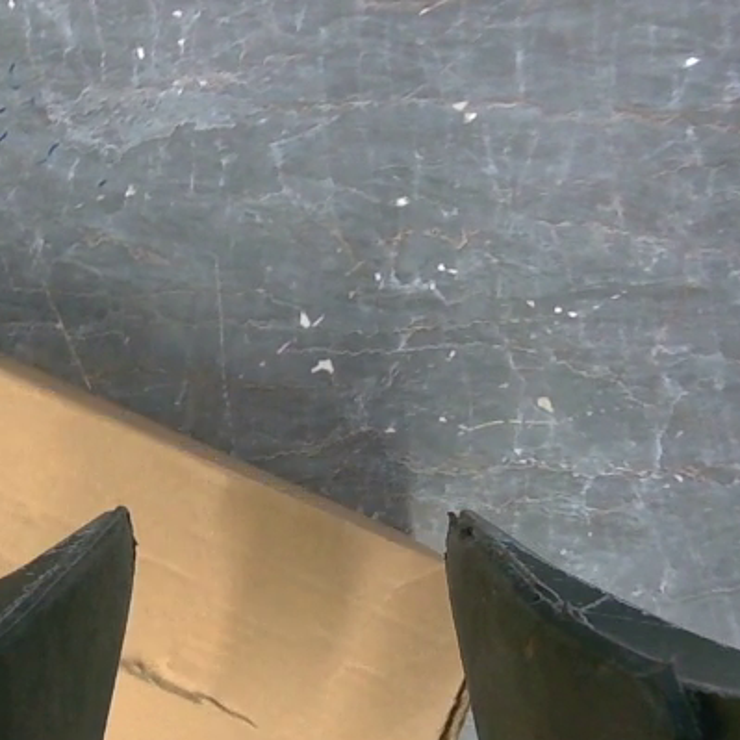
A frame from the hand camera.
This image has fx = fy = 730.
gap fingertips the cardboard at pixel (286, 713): 6.4 centimeters
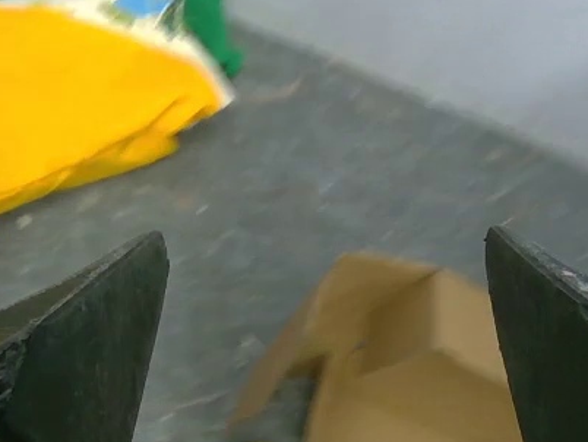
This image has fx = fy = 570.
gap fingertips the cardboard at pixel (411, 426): 39.4 centimeters
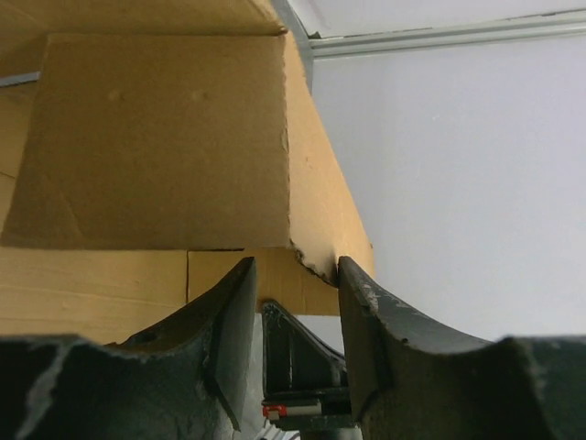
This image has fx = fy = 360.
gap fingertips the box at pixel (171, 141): 7.8 centimeters
